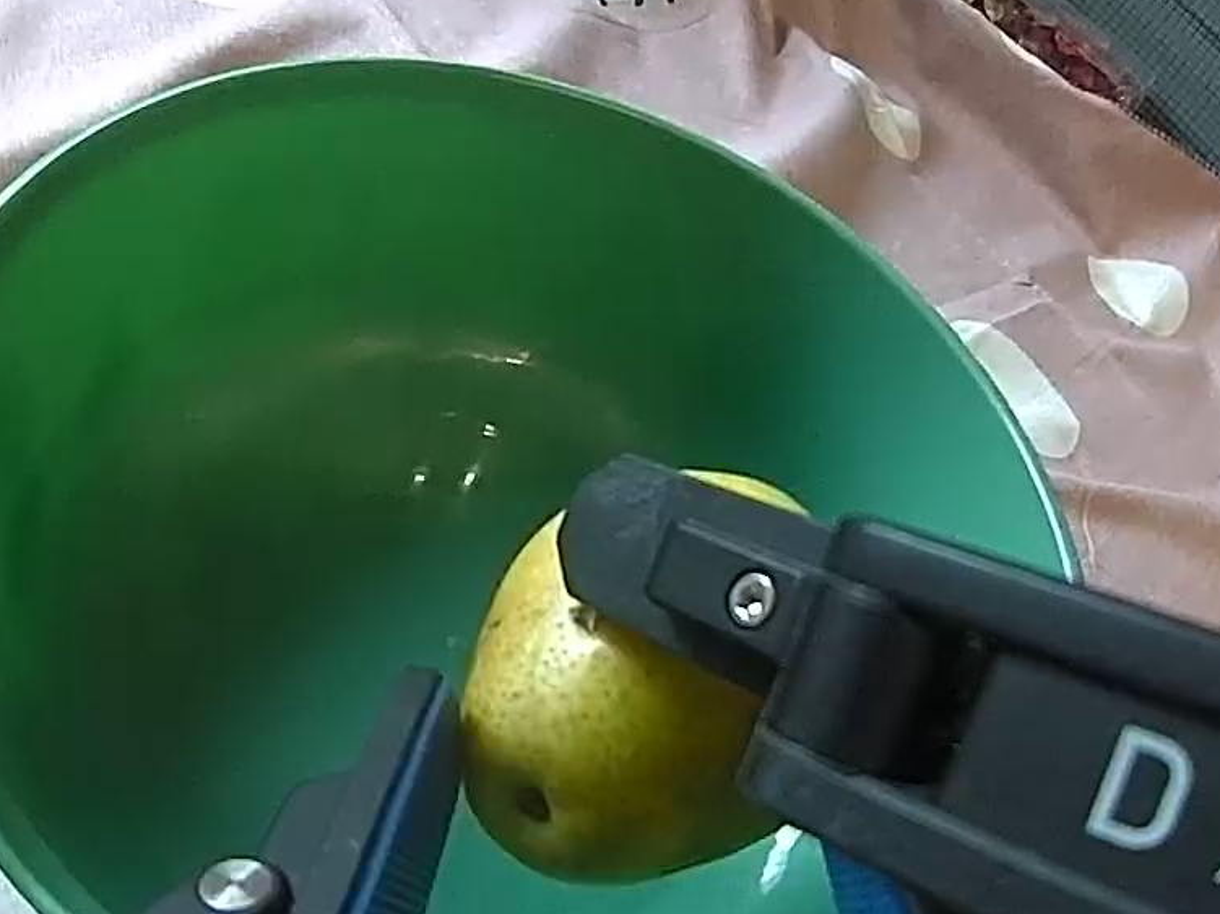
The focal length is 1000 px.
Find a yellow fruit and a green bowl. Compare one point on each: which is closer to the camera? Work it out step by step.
Yellow fruit: at (606, 750), depth ≈ 11.2 cm
Green bowl: at (236, 406), depth ≈ 20.7 cm
Comparison: 11.2 < 20.7
Closer to the camera: yellow fruit
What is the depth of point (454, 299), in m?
0.235
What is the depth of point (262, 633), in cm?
18.8
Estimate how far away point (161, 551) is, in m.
0.184
